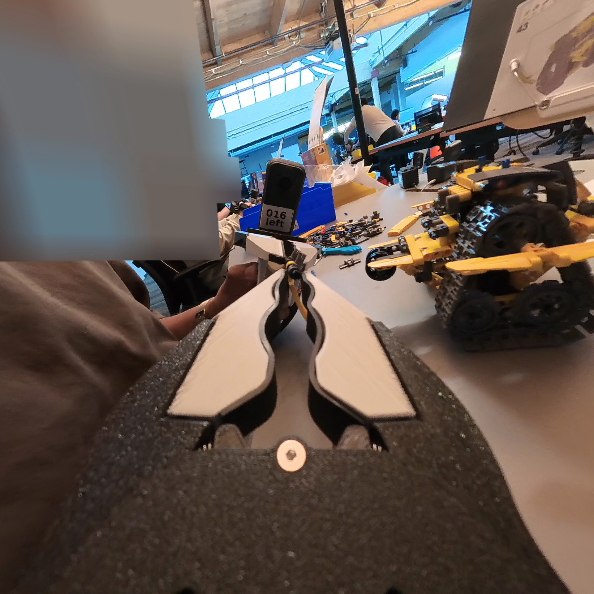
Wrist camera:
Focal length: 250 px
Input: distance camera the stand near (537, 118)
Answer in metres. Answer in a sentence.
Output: The stand near (537, 118) is at a depth of 0.317m.
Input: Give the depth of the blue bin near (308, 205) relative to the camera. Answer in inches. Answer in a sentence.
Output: The camera sees the blue bin near (308, 205) at a depth of 28.1in.
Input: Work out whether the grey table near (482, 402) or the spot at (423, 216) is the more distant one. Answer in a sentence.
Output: Of the pair the grey table near (482, 402) and the spot at (423, 216), the one farther out is the spot at (423, 216).
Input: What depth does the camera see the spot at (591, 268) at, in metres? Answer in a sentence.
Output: From the lens, the spot at (591, 268) is about 0.240m away.
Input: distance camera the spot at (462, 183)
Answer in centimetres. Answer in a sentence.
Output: From the lens, the spot at (462, 183) is about 21.5cm away.
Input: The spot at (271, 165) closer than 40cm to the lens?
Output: Yes
